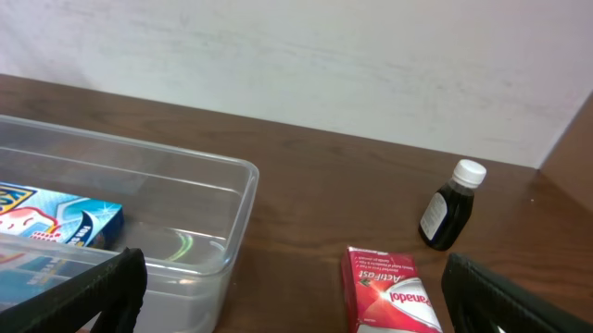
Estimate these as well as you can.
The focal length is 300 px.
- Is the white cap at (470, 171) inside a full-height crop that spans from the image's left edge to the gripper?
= no
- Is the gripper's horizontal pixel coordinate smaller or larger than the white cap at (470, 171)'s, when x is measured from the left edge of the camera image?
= smaller
